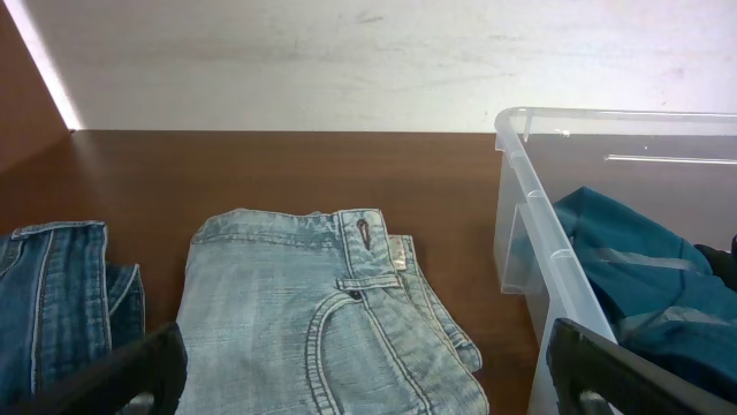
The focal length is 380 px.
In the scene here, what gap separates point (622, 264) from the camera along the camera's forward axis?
251 mm

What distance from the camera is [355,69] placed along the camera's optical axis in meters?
0.574

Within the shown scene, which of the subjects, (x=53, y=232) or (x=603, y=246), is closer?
(x=603, y=246)

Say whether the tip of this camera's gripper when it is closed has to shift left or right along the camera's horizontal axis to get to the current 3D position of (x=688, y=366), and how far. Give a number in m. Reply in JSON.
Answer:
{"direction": "right", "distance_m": 0.154}

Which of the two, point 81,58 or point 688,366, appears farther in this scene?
point 81,58

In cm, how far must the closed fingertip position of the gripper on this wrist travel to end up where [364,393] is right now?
14.4

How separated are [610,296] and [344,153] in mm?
405

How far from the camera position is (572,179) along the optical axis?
0.337 metres

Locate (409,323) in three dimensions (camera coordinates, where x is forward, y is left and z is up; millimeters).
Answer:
(267, -28, -82)

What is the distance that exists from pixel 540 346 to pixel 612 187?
162 millimetres

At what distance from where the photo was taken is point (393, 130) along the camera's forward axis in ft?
2.054

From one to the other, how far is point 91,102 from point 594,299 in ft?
2.557

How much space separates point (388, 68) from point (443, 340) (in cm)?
43.7

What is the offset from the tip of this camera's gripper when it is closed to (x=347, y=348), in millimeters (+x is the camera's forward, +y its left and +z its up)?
(154, 14, -60)

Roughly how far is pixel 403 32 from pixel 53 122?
0.595 meters

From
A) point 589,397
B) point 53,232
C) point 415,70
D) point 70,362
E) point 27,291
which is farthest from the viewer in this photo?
point 415,70

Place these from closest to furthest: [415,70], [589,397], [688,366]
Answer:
[589,397]
[688,366]
[415,70]

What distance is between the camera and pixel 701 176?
31.9 centimetres

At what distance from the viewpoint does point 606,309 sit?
22.5 cm

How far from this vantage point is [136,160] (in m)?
0.560

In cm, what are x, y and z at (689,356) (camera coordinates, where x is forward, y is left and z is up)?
(17.9, -15.4, -7.1)

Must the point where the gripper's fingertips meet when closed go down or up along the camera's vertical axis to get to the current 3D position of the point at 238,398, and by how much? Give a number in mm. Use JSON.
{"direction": "down", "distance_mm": 75}

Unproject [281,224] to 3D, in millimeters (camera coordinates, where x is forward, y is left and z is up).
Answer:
(328, 77, -14)

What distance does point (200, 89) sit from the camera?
609mm

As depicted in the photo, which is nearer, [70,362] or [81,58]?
[70,362]

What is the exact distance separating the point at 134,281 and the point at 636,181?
1.445 feet

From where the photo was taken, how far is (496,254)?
35.8 centimetres
